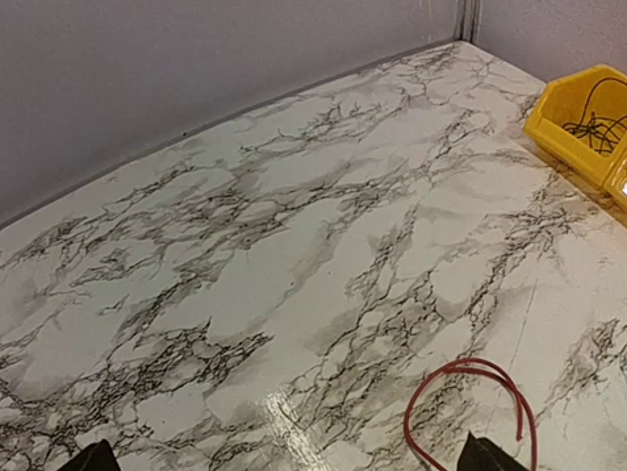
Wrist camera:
Q: Give the 3D distance separating the spot at pixel (575, 80) and the spot at pixel (598, 194).
A) 73 millimetres B) 143 millimetres
A: B) 143 millimetres
Q: How much larger is the depth of the spot at pixel (590, 65) than that of the spot at pixel (462, 184)?
A) 112 millimetres B) 65 millimetres
A: A) 112 millimetres
Q: From the camera's point of view, which is nearer: the spot at pixel (605, 411) or the bench at (250, 245)?
A) the bench at (250, 245) B) the spot at pixel (605, 411)
A: B) the spot at pixel (605, 411)
Q: The spot at pixel (134, 419) vs the spot at pixel (575, 80), which is nearer the lens?
A) the spot at pixel (575, 80) B) the spot at pixel (134, 419)
A: B) the spot at pixel (134, 419)
Q: the depth at the spot at pixel (598, 194)?
A) 433 millimetres B) 289 millimetres
A: A) 433 millimetres
Q: How distant is the spot at pixel (605, 411) from the bench at (250, 245)?
A) 348 millimetres B) 528 millimetres C) 151 millimetres D) 229 millimetres
A: A) 348 millimetres
Q: Find the depth of the spot at pixel (508, 351).
A) 325 millimetres B) 228 millimetres C) 160 millimetres
A: A) 325 millimetres
